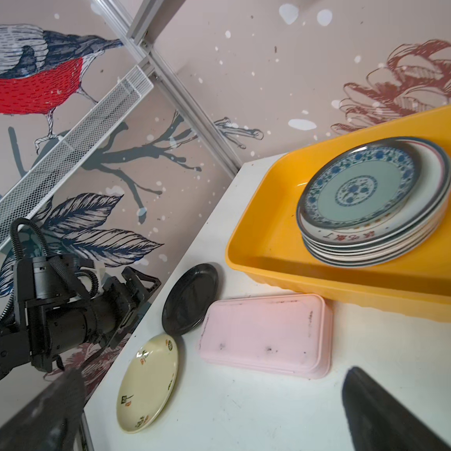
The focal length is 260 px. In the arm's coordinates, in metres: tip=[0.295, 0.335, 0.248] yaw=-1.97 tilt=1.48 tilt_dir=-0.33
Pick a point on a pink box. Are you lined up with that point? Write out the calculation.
Pink box: pixel (260, 333)
Spot straight below the gripper: below the image
Offset right in the image: about -0.075 m
Offset up in the image: about 0.167 m
Image right, in the arm's axes = (cos(yaw), sin(yaw)) = (cos(-1.97), sin(-1.97)) = (-0.389, -0.921)
Image up, in the arm's axes = (-sin(yaw), cos(yaw)) = (0.921, -0.389)
Move = offset right * image right + offset up * image up = -0.075 * (-0.389, -0.921) + 0.167 * (0.921, -0.389) = (0.183, 0.004) m
New position = tip + move = (0.295, 0.335) + (0.183, 0.004) = (0.478, 0.339) m
Distance to move = sqrt(0.183^2 + 0.004^2) = 0.183 m
Lined up (within 0.02 m)? 0.183 >= 0.02, so no
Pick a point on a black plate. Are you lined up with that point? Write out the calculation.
Black plate: pixel (193, 294)
Spot straight below the gripper: below the image
Offset right in the image: about -0.215 m
Offset up in the image: about 0.326 m
Image right, in the arm's axes = (cos(yaw), sin(yaw)) = (cos(-1.97), sin(-1.97)) = (-0.389, -0.921)
Image up, in the arm's axes = (-sin(yaw), cos(yaw)) = (0.921, -0.389)
Move = offset right * image right + offset up * image up = -0.215 * (-0.389, -0.921) + 0.326 * (0.921, -0.389) = (0.384, 0.071) m
New position = tip + move = (0.295, 0.335) + (0.384, 0.071) = (0.679, 0.406) m
Distance to move = sqrt(0.384^2 + 0.071^2) = 0.391 m
Lined up (within 0.02 m)? 0.391 >= 0.02, so no
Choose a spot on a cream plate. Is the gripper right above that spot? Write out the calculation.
Cream plate: pixel (149, 381)
Spot straight below the gripper: below the image
Offset right in the image: about -0.327 m
Offset up in the image: about 0.209 m
Image right, in the arm's axes = (cos(yaw), sin(yaw)) = (cos(-1.97), sin(-1.97)) = (-0.389, -0.921)
Image up, in the arm's axes = (-sin(yaw), cos(yaw)) = (0.921, -0.389)
Move = offset right * image right + offset up * image up = -0.327 * (-0.389, -0.921) + 0.209 * (0.921, -0.389) = (0.320, 0.220) m
New position = tip + move = (0.295, 0.335) + (0.320, 0.220) = (0.615, 0.555) m
Distance to move = sqrt(0.320^2 + 0.220^2) = 0.388 m
Lined up (within 0.02 m)? 0.388 >= 0.02, so no
